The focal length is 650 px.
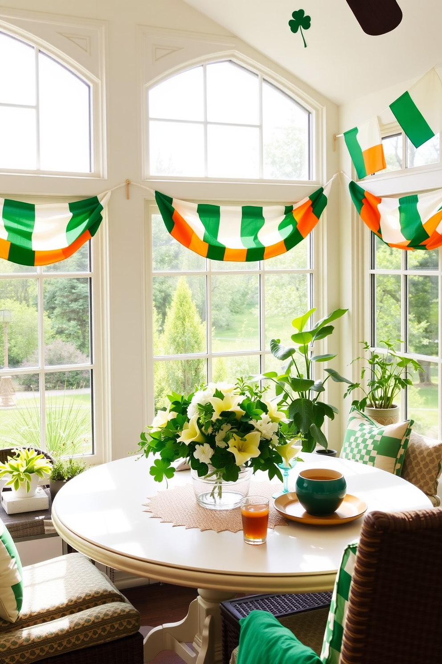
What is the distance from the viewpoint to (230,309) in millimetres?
3793

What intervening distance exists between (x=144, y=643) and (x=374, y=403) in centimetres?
169

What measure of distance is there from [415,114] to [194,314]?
5.06ft

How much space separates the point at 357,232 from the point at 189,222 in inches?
39.9

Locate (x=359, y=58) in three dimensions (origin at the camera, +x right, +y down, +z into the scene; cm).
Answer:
(70, -138, 331)

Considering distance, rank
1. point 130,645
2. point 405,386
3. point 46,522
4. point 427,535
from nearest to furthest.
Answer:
point 427,535 → point 130,645 → point 46,522 → point 405,386

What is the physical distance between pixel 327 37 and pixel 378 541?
2.73 m

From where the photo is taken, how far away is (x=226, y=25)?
11.6 feet

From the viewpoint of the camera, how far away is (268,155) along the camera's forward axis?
3.81m

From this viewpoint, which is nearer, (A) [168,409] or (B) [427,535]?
(B) [427,535]

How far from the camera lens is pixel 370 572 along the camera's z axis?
4.13 ft

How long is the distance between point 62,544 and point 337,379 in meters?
1.58

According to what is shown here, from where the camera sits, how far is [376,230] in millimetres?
3449

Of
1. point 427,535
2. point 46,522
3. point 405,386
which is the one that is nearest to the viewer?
point 427,535

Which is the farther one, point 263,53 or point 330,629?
point 263,53

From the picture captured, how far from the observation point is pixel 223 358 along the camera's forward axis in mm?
3777

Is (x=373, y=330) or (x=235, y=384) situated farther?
(x=373, y=330)

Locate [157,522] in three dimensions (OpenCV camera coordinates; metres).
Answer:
(-0.20, 0.59, 2.04)

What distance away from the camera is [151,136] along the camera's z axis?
11.6ft

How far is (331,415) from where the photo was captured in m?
3.34

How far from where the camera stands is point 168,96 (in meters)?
3.56

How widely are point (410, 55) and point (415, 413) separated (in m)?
1.79

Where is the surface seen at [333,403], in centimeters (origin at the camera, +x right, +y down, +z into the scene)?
(68, 43, 399)
